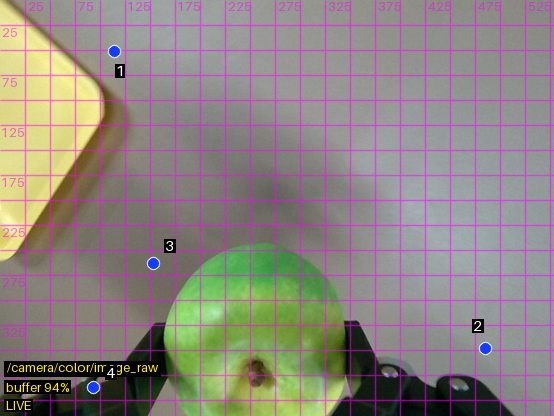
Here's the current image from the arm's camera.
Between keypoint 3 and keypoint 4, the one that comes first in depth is keypoint 4.
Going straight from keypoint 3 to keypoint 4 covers 12 in.
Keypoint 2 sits 13 in from the camera.
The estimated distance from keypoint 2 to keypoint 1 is 20 in.
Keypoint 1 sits 15 in from the camera.
